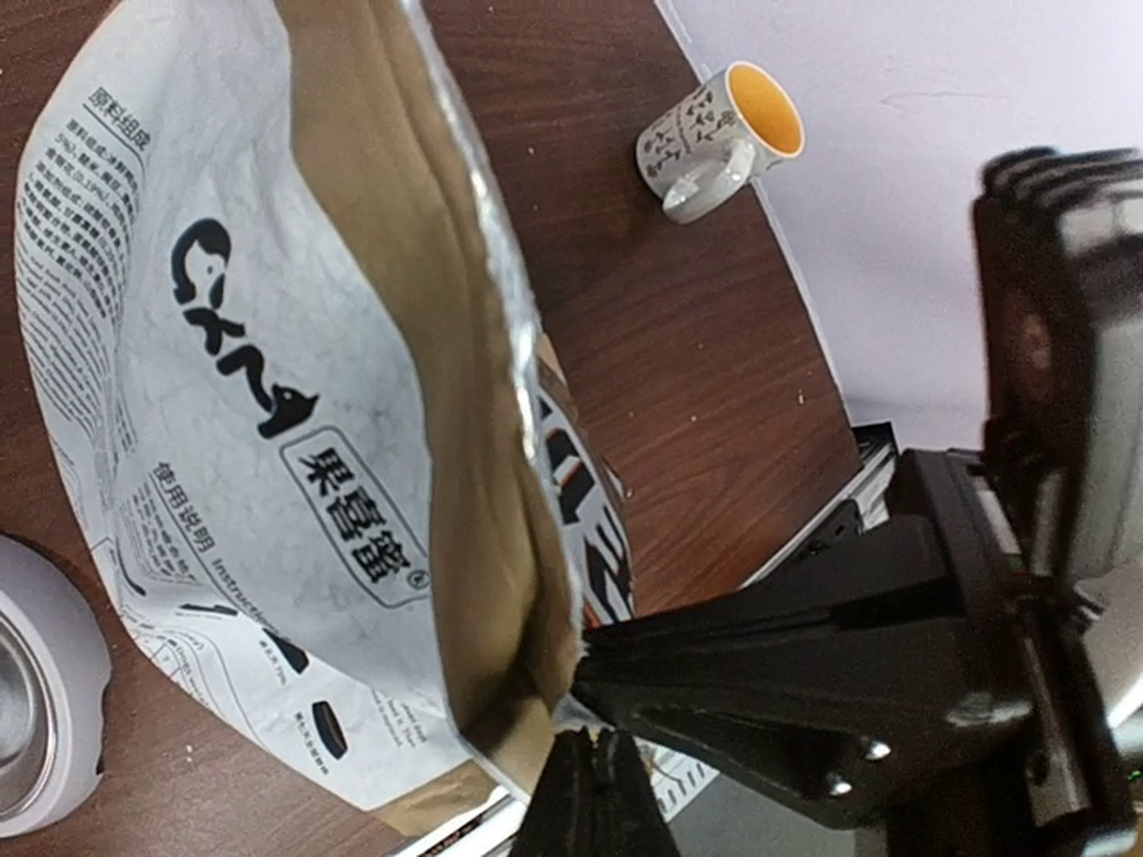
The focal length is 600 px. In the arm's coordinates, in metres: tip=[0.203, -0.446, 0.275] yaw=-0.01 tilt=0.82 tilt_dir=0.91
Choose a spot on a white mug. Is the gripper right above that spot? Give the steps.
White mug: pixel (736, 125)
Going straight down, the gripper lands at: (337, 613)
Gap right in the image ≈ 0.211 m
Gap up in the image ≈ 0.333 m
Image right, in the arm's axes = (cos(yaw), sin(yaw)) = (cos(-0.01), sin(-0.01)) = (1.000, -0.010)
Image up, in the arm's axes = (-sin(yaw), cos(yaw)) = (0.010, 1.000)
Move = gap right × image right + gap up × image up = 0.211 × (1.000, -0.010) + 0.333 × (0.010, 1.000) = (0.214, 0.331) m
New position = tip + move = (0.203, -0.446) + (0.214, 0.331) = (0.417, -0.115) m
Length of the move = √(0.214² + 0.331²) = 0.394 m
Lined up (within 0.02 m)? 0.394 ≥ 0.02, so no
